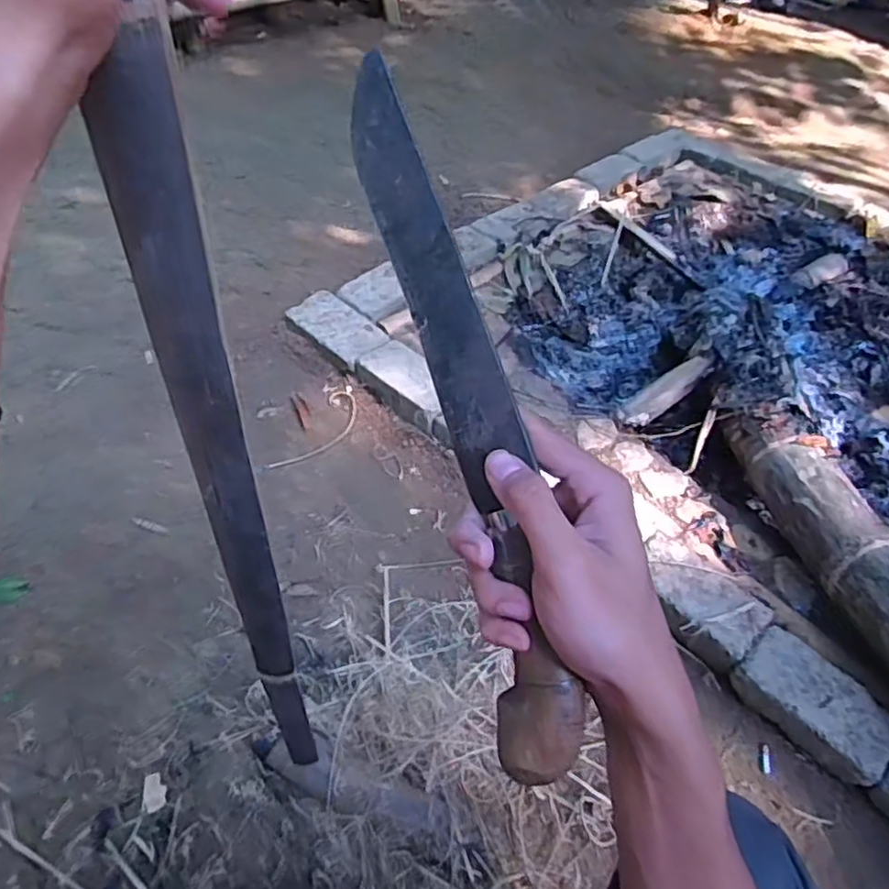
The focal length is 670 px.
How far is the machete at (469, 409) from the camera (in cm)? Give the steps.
Opposite edges: (378, 49), (555, 783)
Physical size ≈ 35.9 cm
Size in the image = sqrt((555 - 378)^2 + (783 - 49)^2) = 755 px
Distance = focal length * physical size / size in the image = 670 * 35.9 / 755 = 31.9 cm
